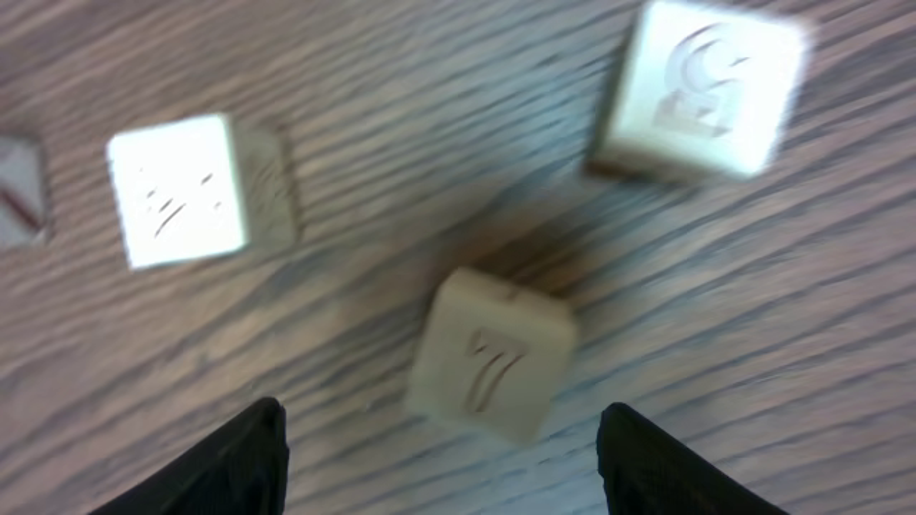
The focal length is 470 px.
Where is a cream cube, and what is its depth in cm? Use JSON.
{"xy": [202, 188], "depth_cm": 10.5}
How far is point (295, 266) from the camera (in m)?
0.135
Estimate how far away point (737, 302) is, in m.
0.119
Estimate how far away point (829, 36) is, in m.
0.110
